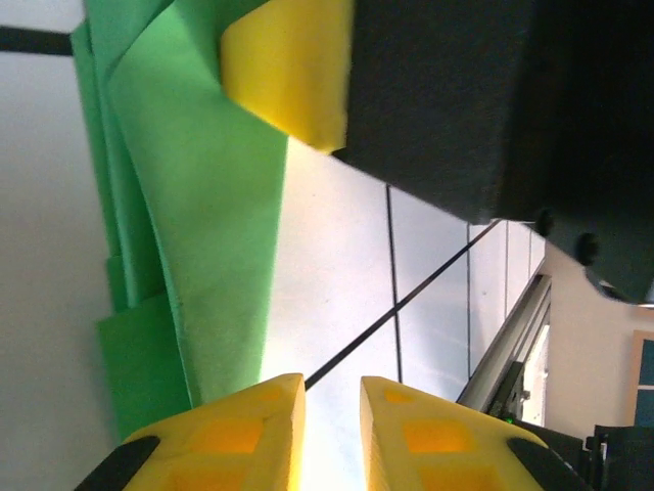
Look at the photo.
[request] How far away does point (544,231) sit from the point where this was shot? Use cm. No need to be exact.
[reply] I'd estimate 9 cm.
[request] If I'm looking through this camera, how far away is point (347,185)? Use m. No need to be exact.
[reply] Roughly 0.15 m.
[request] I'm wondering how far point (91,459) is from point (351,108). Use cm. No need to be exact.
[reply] Estimated: 9 cm.
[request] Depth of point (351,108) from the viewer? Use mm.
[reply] It's about 76 mm away.
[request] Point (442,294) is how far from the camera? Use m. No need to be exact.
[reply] It's about 0.23 m away.
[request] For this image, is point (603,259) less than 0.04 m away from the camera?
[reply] No
